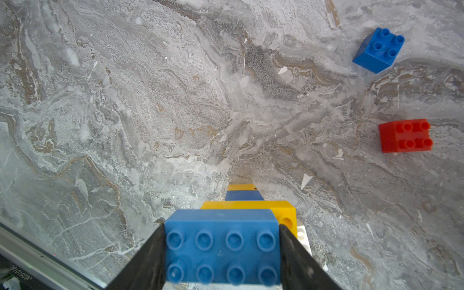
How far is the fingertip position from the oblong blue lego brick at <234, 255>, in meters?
0.015 m

